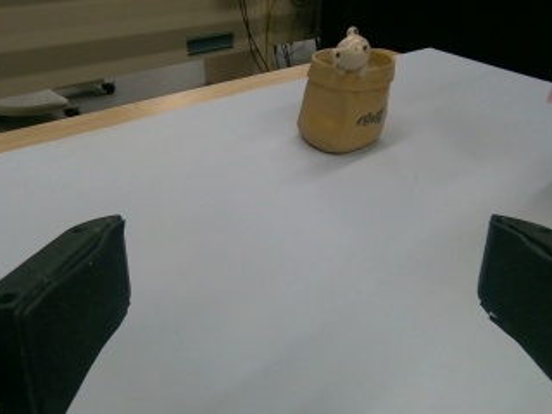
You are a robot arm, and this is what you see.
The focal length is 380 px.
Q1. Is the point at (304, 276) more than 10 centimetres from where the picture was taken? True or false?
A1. true

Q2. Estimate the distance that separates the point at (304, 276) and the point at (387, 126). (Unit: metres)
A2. 0.238 metres

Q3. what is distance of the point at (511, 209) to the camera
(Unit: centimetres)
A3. 29.5 centimetres

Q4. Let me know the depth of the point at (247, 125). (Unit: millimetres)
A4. 397 millimetres

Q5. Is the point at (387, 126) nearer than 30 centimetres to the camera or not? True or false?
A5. false

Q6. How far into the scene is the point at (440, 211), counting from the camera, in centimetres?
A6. 28.9 centimetres

